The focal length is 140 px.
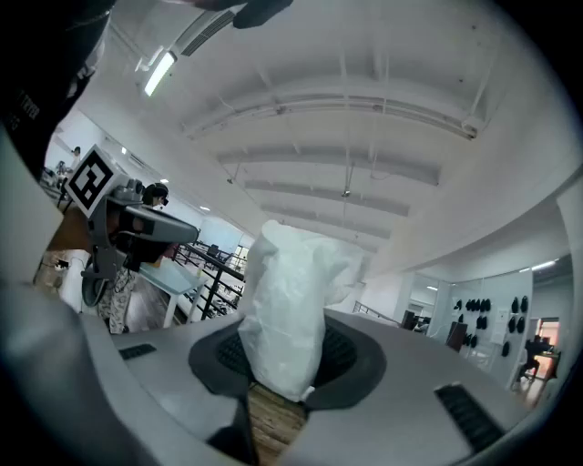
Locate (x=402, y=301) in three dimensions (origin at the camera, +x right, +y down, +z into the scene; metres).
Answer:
(2.872, 1.673, 2.783)

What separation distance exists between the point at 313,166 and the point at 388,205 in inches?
88.63

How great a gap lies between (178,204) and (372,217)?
30.178 ft

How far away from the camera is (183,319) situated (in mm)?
1529

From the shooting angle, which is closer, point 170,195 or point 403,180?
point 403,180

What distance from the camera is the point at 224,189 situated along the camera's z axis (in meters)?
5.160

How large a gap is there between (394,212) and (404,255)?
3.806 ft

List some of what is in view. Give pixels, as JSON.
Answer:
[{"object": "tissue", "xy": [291, 290]}]

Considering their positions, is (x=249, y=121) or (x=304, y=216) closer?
(x=249, y=121)

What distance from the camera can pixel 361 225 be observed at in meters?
4.764

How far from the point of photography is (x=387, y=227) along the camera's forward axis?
409.7 centimetres

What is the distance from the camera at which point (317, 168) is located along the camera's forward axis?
3.074 m

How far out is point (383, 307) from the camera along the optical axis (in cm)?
350.5

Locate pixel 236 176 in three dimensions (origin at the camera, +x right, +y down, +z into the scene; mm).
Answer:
(-1957, -2196, 4545)

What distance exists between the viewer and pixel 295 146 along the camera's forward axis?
2576mm

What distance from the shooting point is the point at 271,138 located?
2.622 metres

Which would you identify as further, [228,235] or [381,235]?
[228,235]

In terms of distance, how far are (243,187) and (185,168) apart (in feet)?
7.920
